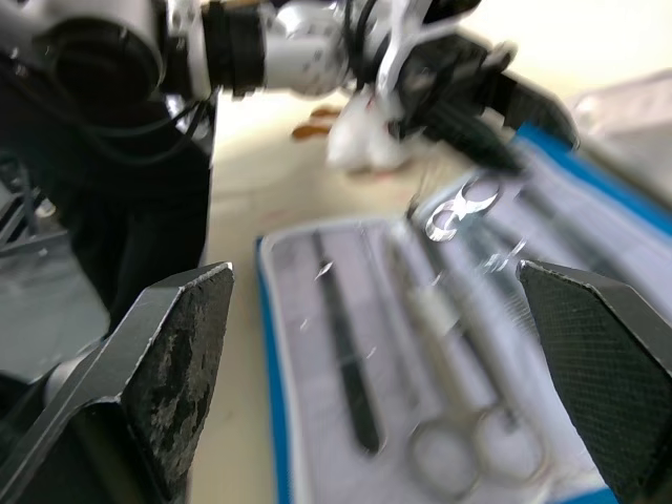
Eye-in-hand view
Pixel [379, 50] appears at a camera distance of 26.5 centimeters.
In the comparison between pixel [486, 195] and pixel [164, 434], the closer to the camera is pixel [164, 434].
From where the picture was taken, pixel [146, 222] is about 82.2 centimeters away.
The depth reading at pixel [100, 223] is 85.0 centimeters.
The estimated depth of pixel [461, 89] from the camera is 24.6 centimeters.
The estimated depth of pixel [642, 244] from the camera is 17.9 centimeters.
